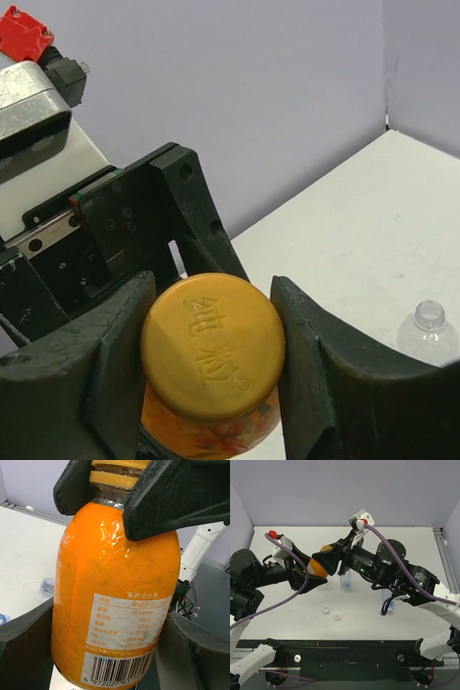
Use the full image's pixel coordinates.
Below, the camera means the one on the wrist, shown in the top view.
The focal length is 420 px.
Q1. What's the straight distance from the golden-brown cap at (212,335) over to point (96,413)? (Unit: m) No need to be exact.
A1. Around 0.04 m, point to point.

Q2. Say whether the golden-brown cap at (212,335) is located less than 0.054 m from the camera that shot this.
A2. nope

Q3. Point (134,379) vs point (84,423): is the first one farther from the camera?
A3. yep

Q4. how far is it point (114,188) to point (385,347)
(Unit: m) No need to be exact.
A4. Somewhere around 0.14 m.

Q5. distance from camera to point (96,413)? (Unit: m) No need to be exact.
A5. It's about 0.07 m away.

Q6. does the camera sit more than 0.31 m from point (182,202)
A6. nope

